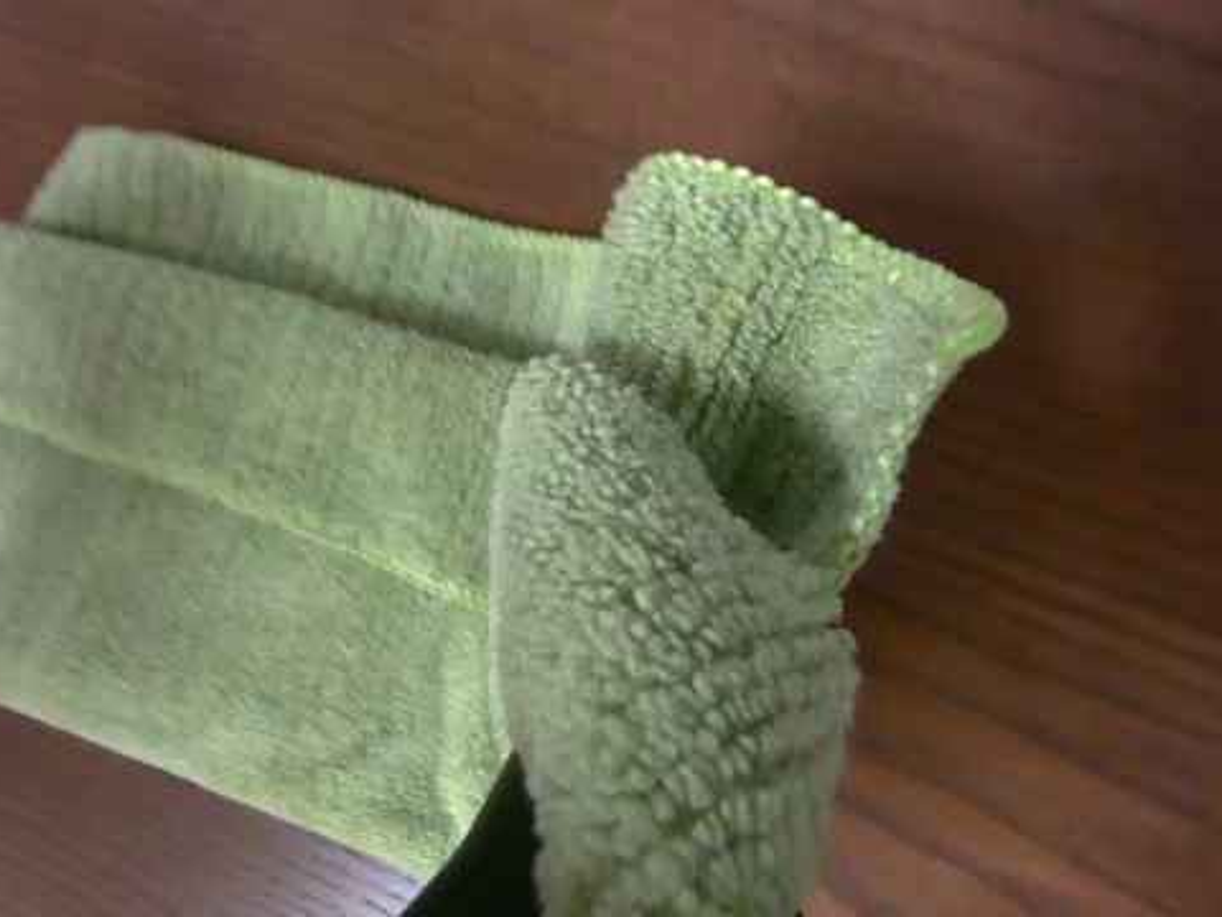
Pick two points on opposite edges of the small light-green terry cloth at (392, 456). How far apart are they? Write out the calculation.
Physical span ≈ 14.1 cm
Opposite edges: (270, 811), (474, 219)
Apparent span = √((474 - 270)² + (811 - 219)²) = 626 px
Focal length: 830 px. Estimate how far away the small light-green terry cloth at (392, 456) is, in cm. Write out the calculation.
Depth = focal length × physical span / apparent span = 830 × 14.1 / 626 = 18.7 cm
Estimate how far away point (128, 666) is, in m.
0.186
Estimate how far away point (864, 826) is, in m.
0.166
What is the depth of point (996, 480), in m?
0.172
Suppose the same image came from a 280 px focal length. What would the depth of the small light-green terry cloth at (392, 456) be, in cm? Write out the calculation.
Depth = focal length × physical span / apparent span = 280 × 14.1 / 626 = 6.3 cm
